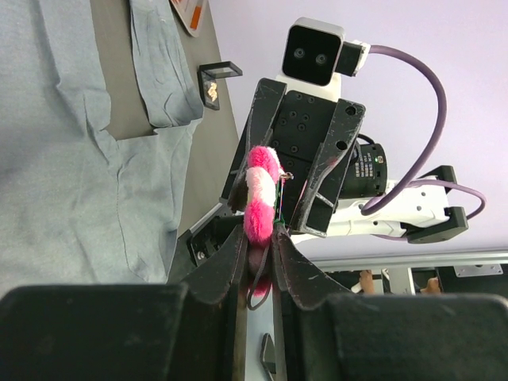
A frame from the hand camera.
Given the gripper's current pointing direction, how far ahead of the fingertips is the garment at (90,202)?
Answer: 12.1 centimetres
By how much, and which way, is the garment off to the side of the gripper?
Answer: left by 18.2 centimetres
